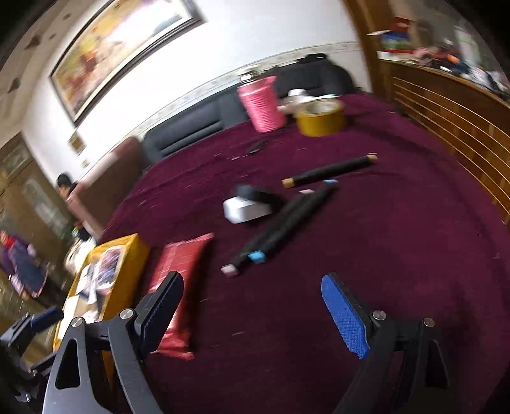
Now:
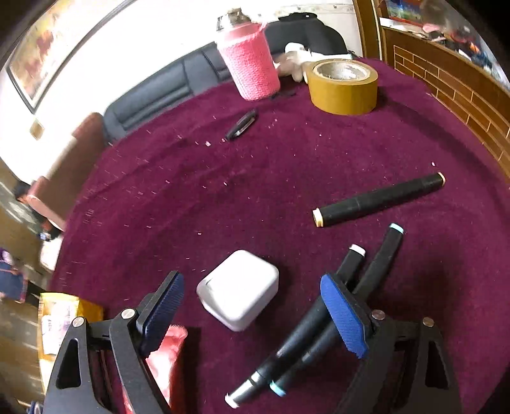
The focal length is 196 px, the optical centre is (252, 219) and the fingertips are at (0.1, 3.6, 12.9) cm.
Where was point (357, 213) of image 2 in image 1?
[312, 178]
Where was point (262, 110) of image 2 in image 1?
[270, 138]
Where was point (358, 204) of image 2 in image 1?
[312, 173]
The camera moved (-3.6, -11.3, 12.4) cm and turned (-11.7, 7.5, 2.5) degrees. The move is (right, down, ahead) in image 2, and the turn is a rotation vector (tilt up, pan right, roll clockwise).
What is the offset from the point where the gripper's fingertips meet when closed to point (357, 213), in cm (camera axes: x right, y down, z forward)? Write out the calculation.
In image 1: (312, 178)
Lens distortion: large, but it mostly cancels out here
Corrected for the turn = (312, 178) rotated by (11.7, -7.5, -2.5) degrees = (285, 134)
Shift in y = 134 - 213 = -79 px
Pixels from centre = 134 - 219 = -85 px
Depth = (focal length * move down - pixels from centre * move ahead) / shift = (196 * (-11.3) - (-85) * 12.4) / (-79) = (-2214.8 - (-1054)) / (-79) = -1160.8 / (-79) = 14.7 cm
Right of the camera ≈ 8.8 cm
Down from the camera ≈ -0.6 cm
From the fingertips = (right, down, depth) - fingertips = (8.8, -0.6, 14.7) - (0.1, 3.6, 12.9) = (8.7, -4.2, 1.8) cm
Is that point where the fingertips would close? no
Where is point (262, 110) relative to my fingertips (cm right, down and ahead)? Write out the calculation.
In image 1: (270, 138)
Lens distortion: too large to triangulate
Depth ≈ 27.7 cm
Right of the camera ≈ 1.6 cm
Down from the camera ≈ -17.5 cm
From the fingertips = (right, down, depth) - fingertips = (1.6, -17.5, 27.7) - (0.1, 3.6, 12.9) = (1.5, -21.1, 14.8) cm
Is that point where the fingertips would close? no
